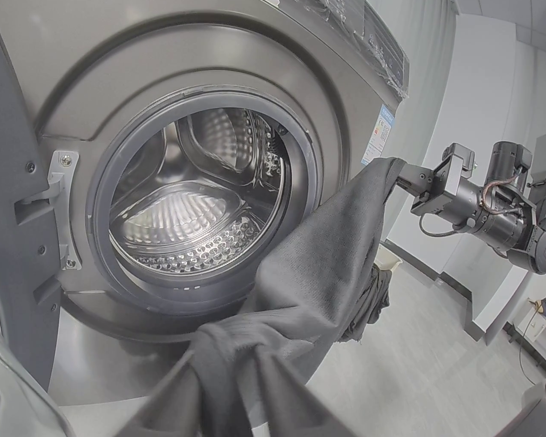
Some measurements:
1. Next: point (344,385) or point (46,150), which is closer to the camera? Answer in JSON.
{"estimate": "point (46,150)"}
2. From where the camera is, is point (312,150) the more distant one compared to point (371,361)? Answer in JSON.
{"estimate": false}
3. Please estimate how far point (157,46) lies from point (344,385). Measure in cm. Answer in JSON.
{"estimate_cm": 94.0}
4. depth of point (157,46)
Measure in cm. Answer in JSON.
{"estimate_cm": 15.1}
5. Compared with point (400,400), is point (297,114) closer to the camera? Answer in JSON.
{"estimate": true}
6. I need the actual distance from point (46,150) to point (400,400), not the on-screen one. Measure in cm. Answer in JSON.
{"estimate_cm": 113.2}
